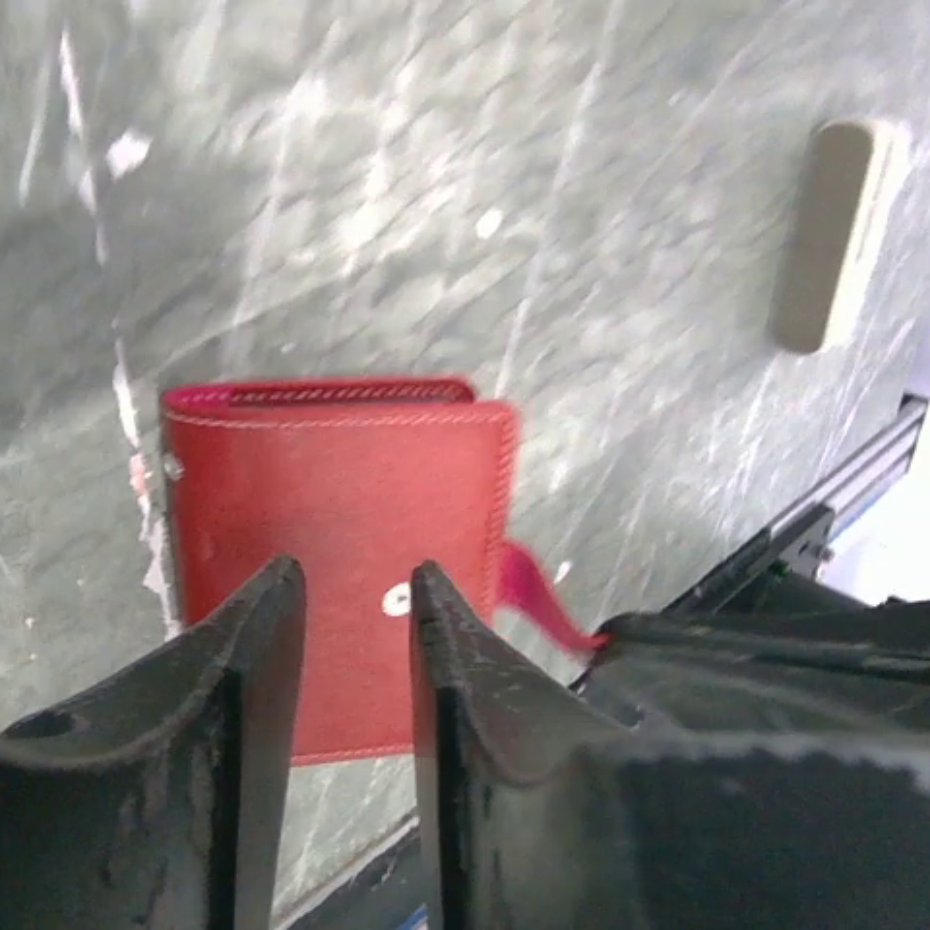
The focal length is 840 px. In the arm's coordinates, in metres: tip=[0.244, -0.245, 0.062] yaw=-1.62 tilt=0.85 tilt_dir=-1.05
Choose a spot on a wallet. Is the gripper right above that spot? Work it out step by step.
Wallet: pixel (341, 473)
Spot straight below the gripper: (191, 466)
Gap right in the picture ≈ 0.025 m
Gap up in the picture ≈ -0.002 m
Picture right, in the arm's axes = (cos(yaw), sin(yaw)) = (cos(-1.62), sin(-1.62)) = (-0.049, -0.999)
Picture up, in the arm's axes = (-sin(yaw), cos(yaw)) = (0.999, -0.049)
Move = gap right × picture right + gap up × picture up = 0.025 × (-0.049, -0.999) + (-0.002) × (0.999, -0.049) = (-0.003, -0.025) m
New position = tip + move = (0.244, -0.245) + (-0.003, -0.025) = (0.241, -0.270) m
Distance to move = √((-0.003)² + (-0.025)²) = 0.025 m
Lined up (within 0.02 m)? 0.025 ≥ 0.02, so no
